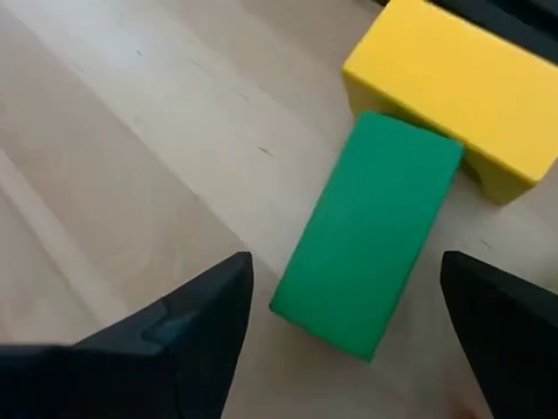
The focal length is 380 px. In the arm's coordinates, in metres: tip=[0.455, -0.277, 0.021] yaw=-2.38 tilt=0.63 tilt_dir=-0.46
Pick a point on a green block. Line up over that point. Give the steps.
Green block: at (370, 233)
Going straight down, the gripper lands at: (346, 270)
Error right in the image ≈ 0.008 m
Error up in the image ≈ 0.008 m
Image right, in the arm's axes = (cos(yaw), sin(yaw)) = (cos(-2.38), sin(-2.38)) = (-0.724, -0.690)
Image up, in the arm's axes = (-sin(yaw), cos(yaw)) = (0.690, -0.724)
Move = error right × image right + error up × image up = 0.008 × (-0.724, -0.690) + 0.008 × (0.690, -0.724) = (0.000, -0.011) m
Goal = tip + move = (0.455, -0.277) + (0.000, -0.011) = (0.455, -0.288) m
Length of the move = √(0.000² + (-0.011)²) = 0.011 m
Lined up before moving (within 0.02 m)? 0.011 < 0.02, so yes
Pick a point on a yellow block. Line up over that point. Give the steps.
Yellow block: at (474, 94)
Going straight down, the gripper lands at: (346, 270)
Error right in the image ≈ 0.036 m
Error up in the image ≈ 0.044 m
Image right, in the arm's axes = (cos(yaw), sin(yaw)) = (cos(-2.38), sin(-2.38)) = (-0.724, -0.690)
Image up, in the arm's axes = (-sin(yaw), cos(yaw)) = (0.690, -0.724)
Move = error right × image right + error up × image up = 0.036 × (-0.724, -0.690) + 0.044 × (0.690, -0.724) = (0.004, -0.057) m
Goal = tip + move = (0.455, -0.277) + (0.004, -0.057) = (0.459, -0.334) m
Length of the move = √(0.004² + (-0.057)²) = 0.057 m
Lined up before moving (within 0.02 m)? 0.057 ≥ 0.02, so no
